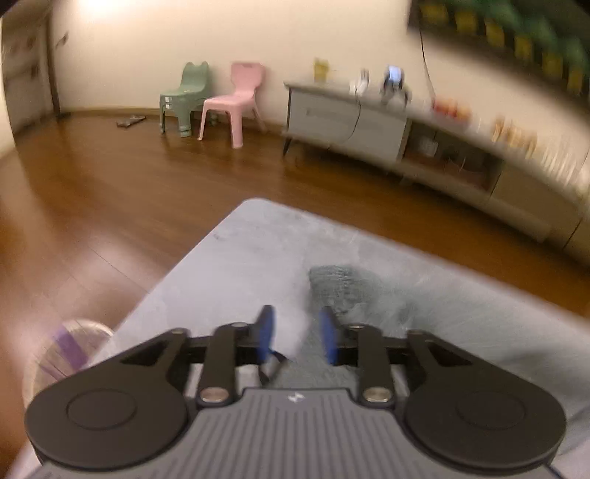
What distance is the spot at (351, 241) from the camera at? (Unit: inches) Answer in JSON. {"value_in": 15.0}
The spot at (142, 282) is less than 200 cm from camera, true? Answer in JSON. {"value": true}
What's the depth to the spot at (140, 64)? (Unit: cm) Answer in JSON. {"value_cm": 174.4}
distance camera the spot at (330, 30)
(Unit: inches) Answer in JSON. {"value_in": 46.7}
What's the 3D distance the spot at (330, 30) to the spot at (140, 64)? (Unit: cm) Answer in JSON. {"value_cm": 176.0}
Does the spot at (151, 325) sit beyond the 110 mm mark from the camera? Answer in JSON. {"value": true}
